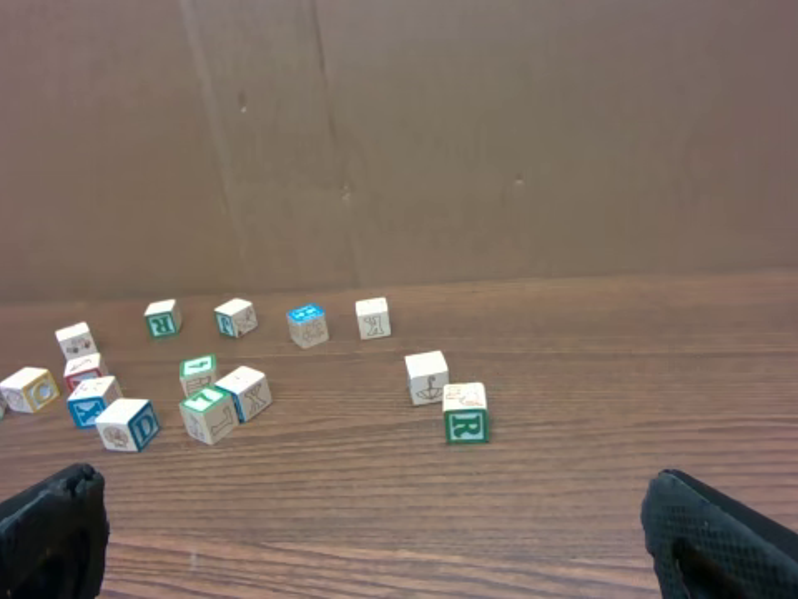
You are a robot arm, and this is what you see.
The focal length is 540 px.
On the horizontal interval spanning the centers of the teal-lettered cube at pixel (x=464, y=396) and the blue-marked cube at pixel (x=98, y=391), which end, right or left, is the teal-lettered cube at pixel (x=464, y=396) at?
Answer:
right
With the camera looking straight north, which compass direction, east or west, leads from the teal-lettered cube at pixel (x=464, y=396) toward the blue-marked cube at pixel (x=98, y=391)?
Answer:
west
